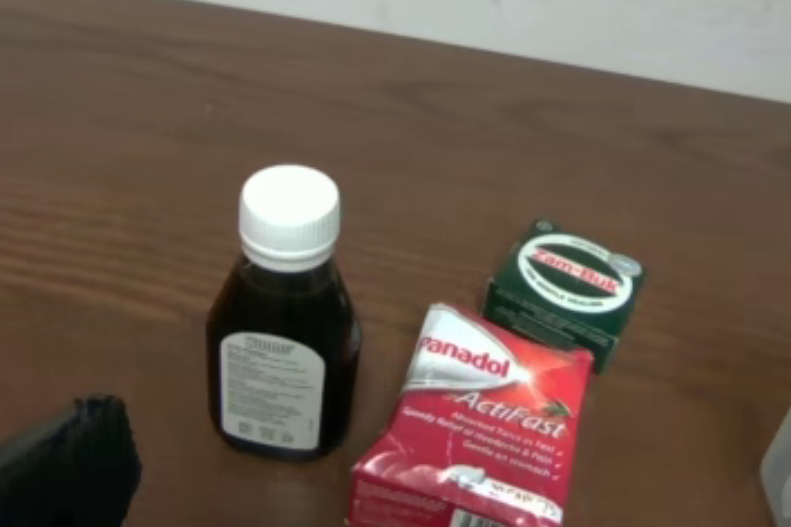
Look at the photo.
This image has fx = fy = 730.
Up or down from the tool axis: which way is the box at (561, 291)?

down

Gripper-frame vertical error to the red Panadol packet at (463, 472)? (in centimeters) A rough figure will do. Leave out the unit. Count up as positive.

-12

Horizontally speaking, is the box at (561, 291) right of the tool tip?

Yes.

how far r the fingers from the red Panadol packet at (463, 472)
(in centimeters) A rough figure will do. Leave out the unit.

16

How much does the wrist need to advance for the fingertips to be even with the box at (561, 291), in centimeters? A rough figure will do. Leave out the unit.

20

